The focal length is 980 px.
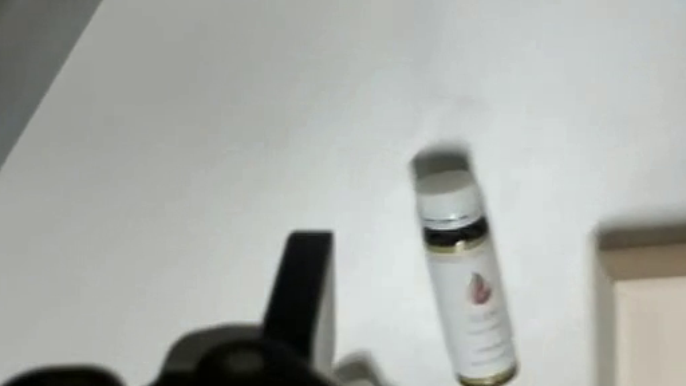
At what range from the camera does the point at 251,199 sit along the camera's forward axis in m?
0.35

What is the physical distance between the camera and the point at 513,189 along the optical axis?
1.152 feet

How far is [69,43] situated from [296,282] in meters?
0.22

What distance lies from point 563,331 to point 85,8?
20.8 cm

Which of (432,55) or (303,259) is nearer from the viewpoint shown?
(303,259)

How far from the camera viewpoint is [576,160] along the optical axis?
34.7cm

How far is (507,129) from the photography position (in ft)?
1.13

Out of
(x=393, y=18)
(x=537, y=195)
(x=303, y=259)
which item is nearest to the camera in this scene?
(x=303, y=259)

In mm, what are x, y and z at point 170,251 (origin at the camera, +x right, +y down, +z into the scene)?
(-61, 21, 360)

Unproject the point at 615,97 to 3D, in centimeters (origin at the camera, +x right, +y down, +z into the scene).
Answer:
(9.6, -3.4, 33.9)

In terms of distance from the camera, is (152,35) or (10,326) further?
(10,326)

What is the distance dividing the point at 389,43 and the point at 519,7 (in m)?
0.05

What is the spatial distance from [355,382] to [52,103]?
0.15 meters

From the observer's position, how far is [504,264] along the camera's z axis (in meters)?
0.36

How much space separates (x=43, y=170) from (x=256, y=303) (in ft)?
0.29

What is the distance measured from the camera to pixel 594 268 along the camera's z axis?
1.189ft

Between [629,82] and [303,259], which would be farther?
[629,82]

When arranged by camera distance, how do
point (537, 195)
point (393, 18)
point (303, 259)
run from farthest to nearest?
point (537, 195)
point (393, 18)
point (303, 259)

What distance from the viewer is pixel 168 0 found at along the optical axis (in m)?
0.33

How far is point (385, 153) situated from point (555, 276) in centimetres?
8.1

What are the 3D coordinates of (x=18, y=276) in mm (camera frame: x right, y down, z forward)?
(-116, 30, 364)

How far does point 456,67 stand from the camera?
336 mm

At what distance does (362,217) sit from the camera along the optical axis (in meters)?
0.35
